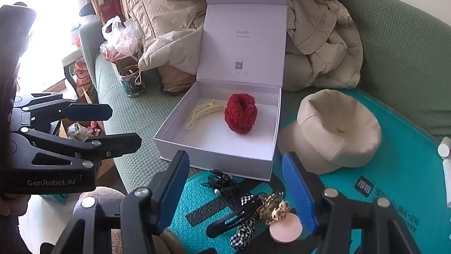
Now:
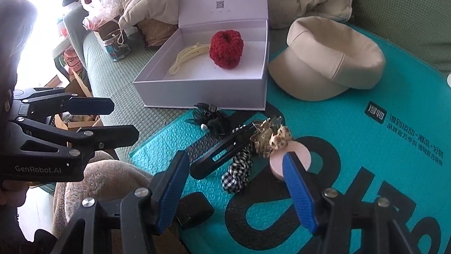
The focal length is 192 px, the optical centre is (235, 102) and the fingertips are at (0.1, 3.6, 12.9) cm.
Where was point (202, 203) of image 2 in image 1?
out of view
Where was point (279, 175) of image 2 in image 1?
[276, 239]
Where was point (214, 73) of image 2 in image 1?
[227, 136]
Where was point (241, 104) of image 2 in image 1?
[250, 174]
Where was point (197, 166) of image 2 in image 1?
[212, 228]
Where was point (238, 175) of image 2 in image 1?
[245, 238]
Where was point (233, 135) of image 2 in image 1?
[243, 207]
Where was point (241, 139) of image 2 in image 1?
[249, 209]
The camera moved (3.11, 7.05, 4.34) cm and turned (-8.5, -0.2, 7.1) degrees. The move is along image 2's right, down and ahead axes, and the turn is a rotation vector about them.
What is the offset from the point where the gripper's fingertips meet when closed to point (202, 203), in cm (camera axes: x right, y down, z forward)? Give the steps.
In image 1: out of view, so can't triangulate
Estimated depth: about 17.6 cm
Right of the camera: about -3.5 cm
Down from the camera: about 10.3 cm
From the fingertips = (right, down, depth) - fingertips = (-3.5, 10.3, 17.6) - (0.1, 3.6, 12.9) = (-3.6, 6.7, 4.7) cm
Between the fingers? no
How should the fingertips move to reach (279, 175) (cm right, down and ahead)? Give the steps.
In image 1: (276, 239)
Lens distortion: too large to triangulate
Estimated depth: about 20.0 cm
Right of the camera: about 5.0 cm
Down from the camera: about 8.2 cm
From the fingertips = (right, down, depth) - fingertips = (5.0, 8.2, 20.0) - (0.1, 3.6, 12.9) = (4.9, 4.6, 7.1) cm
Between the fingers? no
